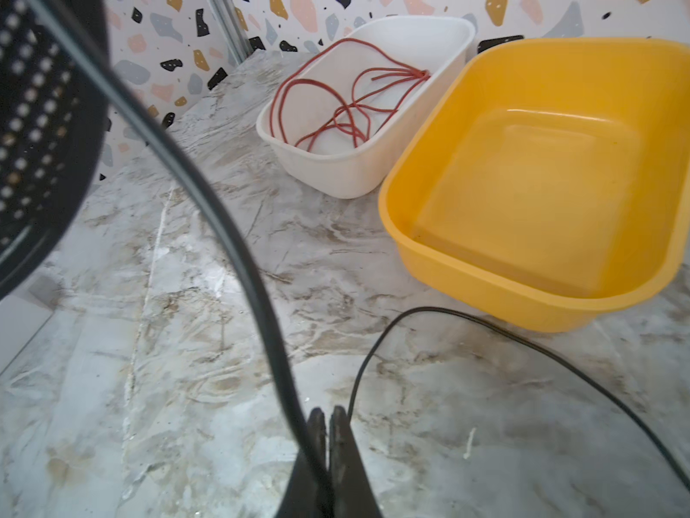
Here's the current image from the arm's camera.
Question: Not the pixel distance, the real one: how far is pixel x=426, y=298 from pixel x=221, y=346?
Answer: It's about 18.3 cm.

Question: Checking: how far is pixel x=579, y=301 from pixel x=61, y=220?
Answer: Straight line: 21.5 cm.

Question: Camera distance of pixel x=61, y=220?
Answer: 8.3 cm from the camera.

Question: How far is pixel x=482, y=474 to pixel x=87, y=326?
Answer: It's about 39.3 cm.

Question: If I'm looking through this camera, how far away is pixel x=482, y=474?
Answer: Maybe 17.7 cm.

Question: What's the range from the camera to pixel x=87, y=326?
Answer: Estimated at 30.9 cm.

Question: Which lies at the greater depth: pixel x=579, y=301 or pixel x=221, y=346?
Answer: Pixel x=221, y=346, I'd say.

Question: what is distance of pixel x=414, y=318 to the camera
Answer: About 23.3 cm from the camera.

